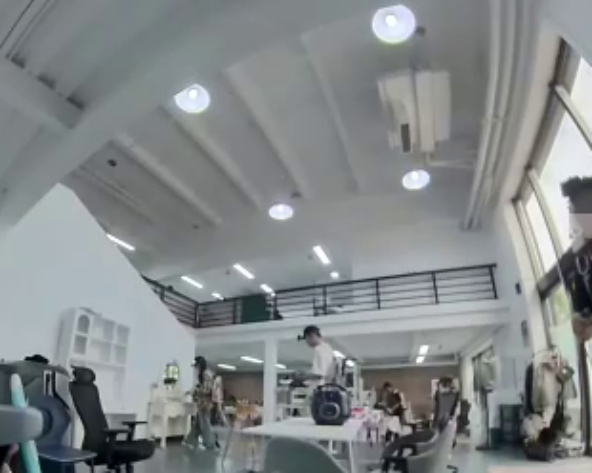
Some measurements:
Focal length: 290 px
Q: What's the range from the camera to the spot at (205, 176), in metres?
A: about 7.20 metres
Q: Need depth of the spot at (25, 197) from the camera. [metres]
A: about 1.92 metres
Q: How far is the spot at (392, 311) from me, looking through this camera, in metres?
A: about 6.11 metres
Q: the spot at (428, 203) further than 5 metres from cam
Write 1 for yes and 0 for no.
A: 1
